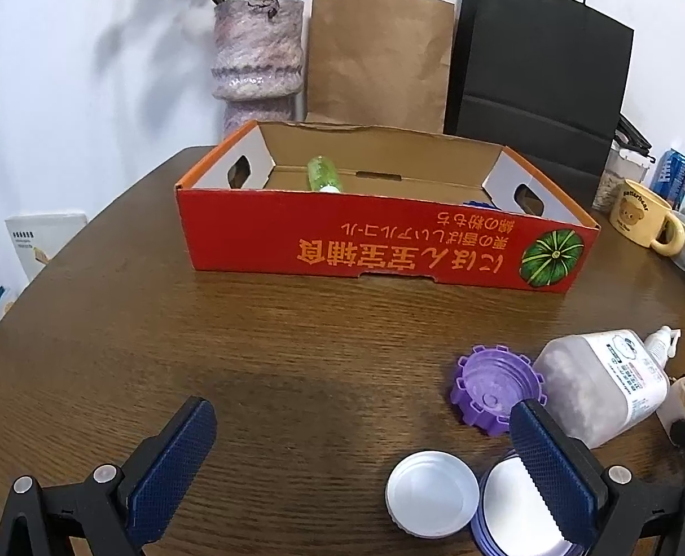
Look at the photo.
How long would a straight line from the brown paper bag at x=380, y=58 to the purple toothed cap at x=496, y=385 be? 42.9 cm.
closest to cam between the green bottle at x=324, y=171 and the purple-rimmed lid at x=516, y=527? The purple-rimmed lid.
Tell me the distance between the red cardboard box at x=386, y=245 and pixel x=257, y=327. 10.2 cm.
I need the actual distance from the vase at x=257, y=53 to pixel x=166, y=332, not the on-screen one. 34.8 cm.
